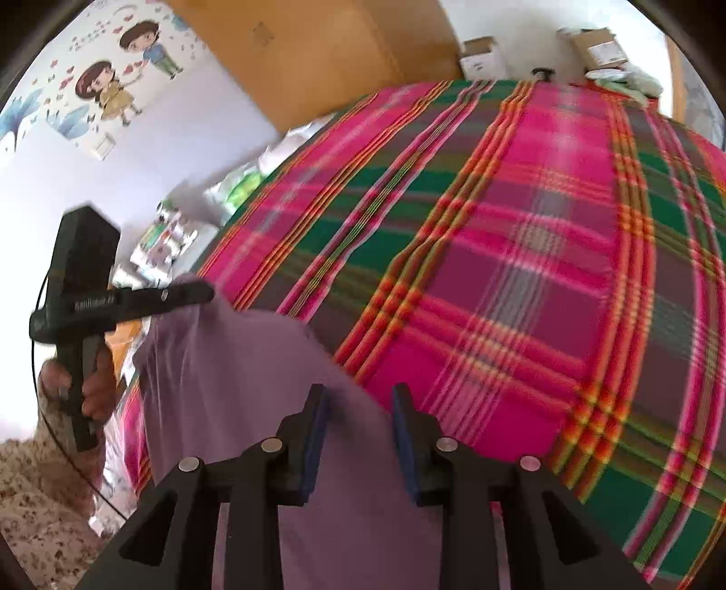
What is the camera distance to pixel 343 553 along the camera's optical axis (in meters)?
0.094

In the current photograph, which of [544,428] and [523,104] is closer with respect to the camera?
[544,428]

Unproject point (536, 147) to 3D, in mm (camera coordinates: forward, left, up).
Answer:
(174, -155, 149)

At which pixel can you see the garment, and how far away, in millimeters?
[254, 386], 163 millimeters

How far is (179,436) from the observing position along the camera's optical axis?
182 millimetres

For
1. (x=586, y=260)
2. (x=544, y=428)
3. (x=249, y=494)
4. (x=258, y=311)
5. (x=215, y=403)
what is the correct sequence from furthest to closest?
(x=258, y=311)
(x=215, y=403)
(x=586, y=260)
(x=544, y=428)
(x=249, y=494)

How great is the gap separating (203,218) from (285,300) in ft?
3.981

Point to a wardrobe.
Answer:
[318,59]

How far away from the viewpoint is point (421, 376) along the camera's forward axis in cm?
13.6

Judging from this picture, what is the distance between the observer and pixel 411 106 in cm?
30.8

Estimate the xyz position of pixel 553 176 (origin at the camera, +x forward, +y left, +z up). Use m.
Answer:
(0.154, -0.147, 0.107)

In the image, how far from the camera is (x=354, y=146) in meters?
0.303

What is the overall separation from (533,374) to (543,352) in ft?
0.039

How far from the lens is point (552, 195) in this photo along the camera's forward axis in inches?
5.81

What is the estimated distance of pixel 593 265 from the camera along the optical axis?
0.114 meters

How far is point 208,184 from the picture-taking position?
1.062 meters

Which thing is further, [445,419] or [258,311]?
[258,311]

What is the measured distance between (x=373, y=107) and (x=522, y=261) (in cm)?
39.7

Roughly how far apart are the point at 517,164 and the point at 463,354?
0.544ft
